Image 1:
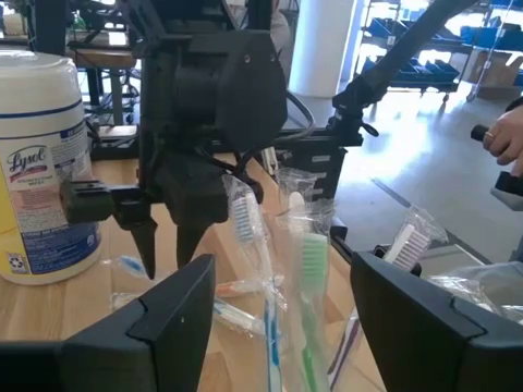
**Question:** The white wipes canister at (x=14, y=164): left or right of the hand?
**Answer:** left

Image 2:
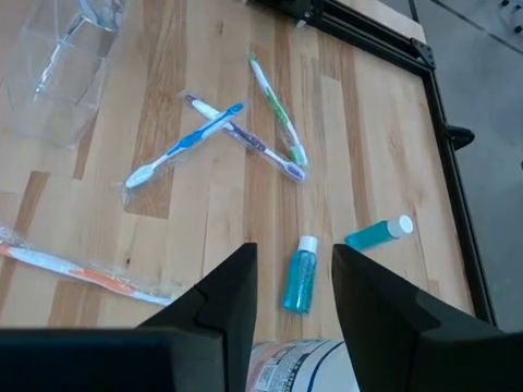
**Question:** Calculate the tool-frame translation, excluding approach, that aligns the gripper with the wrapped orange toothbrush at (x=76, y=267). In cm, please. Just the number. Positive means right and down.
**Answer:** (-17.9, 11.6)

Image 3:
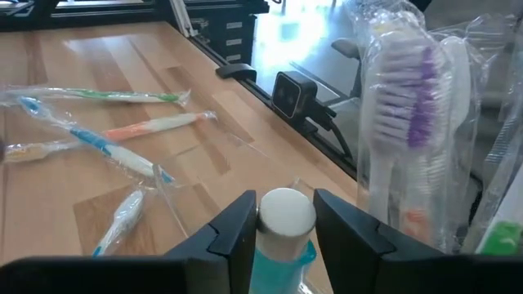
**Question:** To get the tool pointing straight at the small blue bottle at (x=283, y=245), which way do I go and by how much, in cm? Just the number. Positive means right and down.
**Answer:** (-0.3, 0.6)

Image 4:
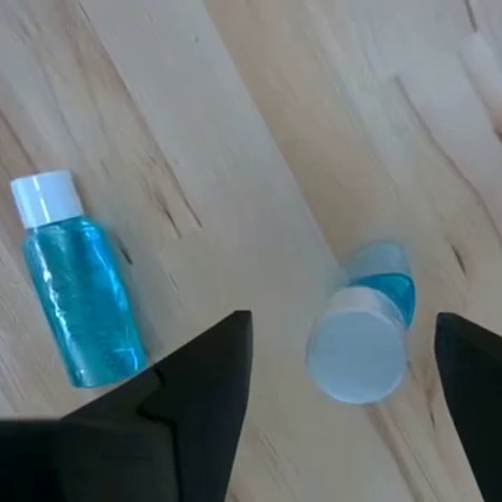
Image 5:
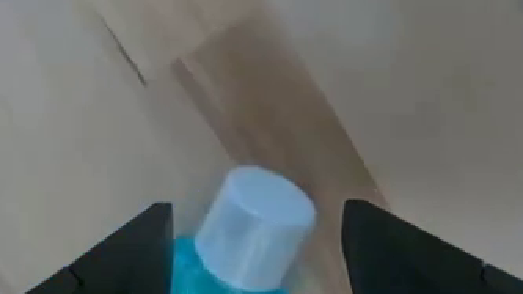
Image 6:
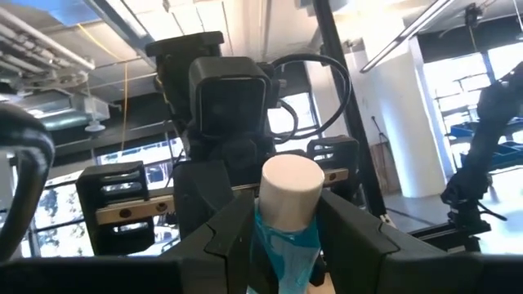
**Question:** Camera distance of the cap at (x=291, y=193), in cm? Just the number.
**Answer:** 8.7

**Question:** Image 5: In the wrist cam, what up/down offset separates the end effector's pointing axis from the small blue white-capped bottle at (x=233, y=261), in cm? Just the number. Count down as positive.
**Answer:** 1.3

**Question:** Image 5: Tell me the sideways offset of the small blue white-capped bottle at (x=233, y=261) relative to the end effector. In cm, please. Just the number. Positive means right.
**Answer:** -0.6

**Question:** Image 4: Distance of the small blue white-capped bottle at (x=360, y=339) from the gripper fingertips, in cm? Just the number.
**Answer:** 1.0

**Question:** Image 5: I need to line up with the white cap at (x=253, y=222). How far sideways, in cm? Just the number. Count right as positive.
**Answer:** -0.2

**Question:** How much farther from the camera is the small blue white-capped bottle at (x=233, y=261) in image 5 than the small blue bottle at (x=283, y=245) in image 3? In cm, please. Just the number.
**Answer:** 2.5

